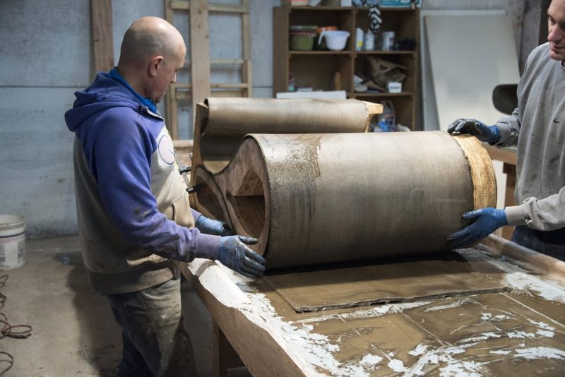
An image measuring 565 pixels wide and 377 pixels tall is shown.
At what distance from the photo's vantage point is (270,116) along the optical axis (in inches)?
111

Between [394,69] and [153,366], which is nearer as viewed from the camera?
[153,366]

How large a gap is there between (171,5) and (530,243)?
3.91 meters

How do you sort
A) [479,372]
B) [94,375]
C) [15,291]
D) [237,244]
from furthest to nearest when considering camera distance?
[15,291] → [94,375] → [237,244] → [479,372]

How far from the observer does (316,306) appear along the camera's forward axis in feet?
5.44

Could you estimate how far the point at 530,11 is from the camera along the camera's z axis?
608cm

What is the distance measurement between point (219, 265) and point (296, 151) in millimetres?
498

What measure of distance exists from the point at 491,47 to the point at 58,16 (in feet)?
14.3

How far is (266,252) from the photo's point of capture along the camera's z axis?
74.1 inches

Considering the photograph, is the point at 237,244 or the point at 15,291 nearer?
the point at 237,244

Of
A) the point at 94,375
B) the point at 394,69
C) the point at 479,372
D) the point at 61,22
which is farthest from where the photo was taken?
the point at 394,69

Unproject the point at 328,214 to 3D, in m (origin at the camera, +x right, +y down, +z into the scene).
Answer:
(0.16, 0.09, 1.88)

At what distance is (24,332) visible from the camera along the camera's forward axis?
3342mm

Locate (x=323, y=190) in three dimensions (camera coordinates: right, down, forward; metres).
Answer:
(0.14, 0.01, 1.86)

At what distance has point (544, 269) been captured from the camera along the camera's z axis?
2.02 meters

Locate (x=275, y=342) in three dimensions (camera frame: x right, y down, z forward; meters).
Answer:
(-0.02, 0.38, 1.37)

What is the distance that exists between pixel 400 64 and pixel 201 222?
407 cm

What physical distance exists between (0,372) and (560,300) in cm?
269

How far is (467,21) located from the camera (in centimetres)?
593

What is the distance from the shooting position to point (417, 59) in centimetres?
575

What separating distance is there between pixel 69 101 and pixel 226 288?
3903mm

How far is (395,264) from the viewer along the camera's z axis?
2049 mm

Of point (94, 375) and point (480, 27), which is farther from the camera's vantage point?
point (480, 27)
